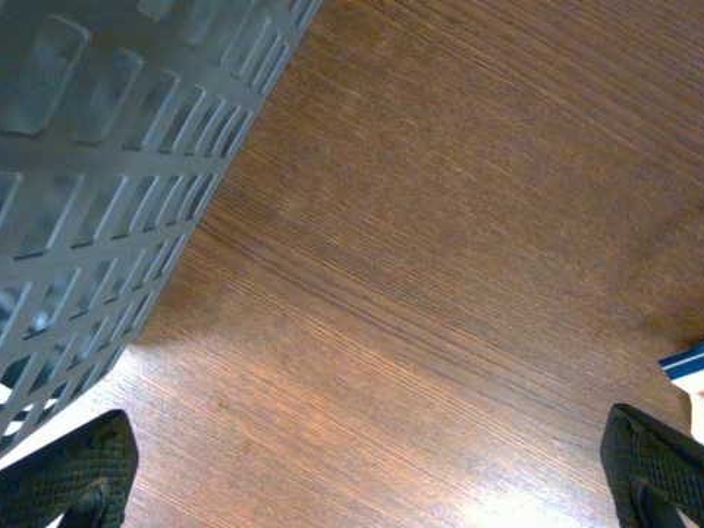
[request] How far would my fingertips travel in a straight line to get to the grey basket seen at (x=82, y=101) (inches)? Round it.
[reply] 4 in
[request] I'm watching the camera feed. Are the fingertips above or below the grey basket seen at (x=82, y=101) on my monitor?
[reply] below
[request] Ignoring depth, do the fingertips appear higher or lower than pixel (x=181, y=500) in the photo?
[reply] higher
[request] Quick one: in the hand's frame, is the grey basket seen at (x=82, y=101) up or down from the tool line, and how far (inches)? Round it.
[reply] up 2 in
